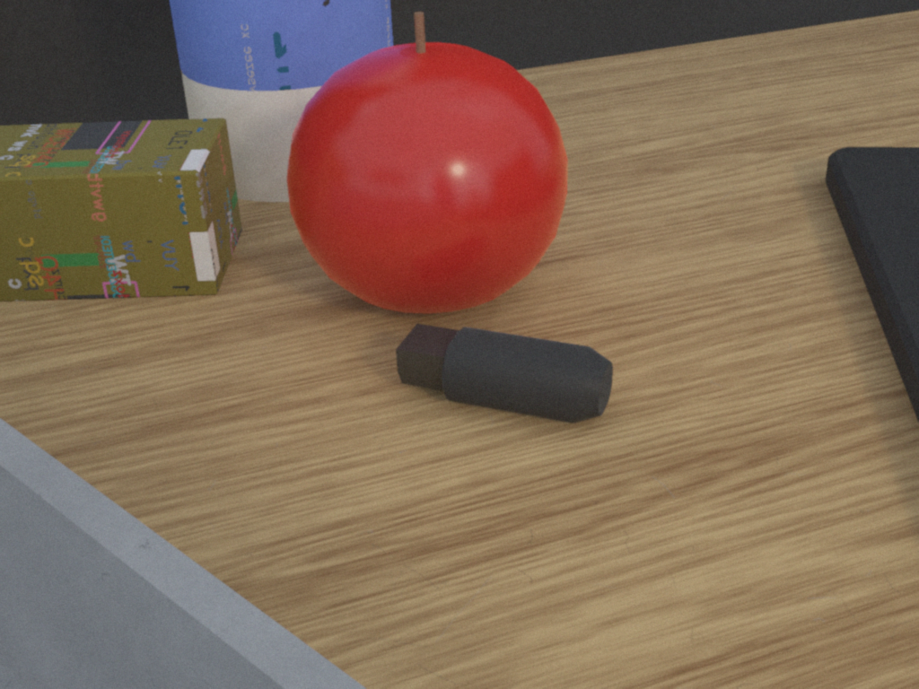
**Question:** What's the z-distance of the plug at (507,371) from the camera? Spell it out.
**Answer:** Twenty-seven centimetres

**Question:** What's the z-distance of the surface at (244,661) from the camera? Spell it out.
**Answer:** Thirteen centimetres

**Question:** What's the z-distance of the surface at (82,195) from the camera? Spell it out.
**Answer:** Thirty-three centimetres

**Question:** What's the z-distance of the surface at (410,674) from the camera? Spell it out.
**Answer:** Twenty-one centimetres

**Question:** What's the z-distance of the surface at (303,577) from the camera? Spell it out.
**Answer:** Twenty-four centimetres

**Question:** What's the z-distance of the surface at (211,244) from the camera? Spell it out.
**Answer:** Thirty-four centimetres

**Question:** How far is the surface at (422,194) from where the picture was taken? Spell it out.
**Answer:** Twenty-eight centimetres

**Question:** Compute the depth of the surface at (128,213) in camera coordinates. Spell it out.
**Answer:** Thirty-three centimetres

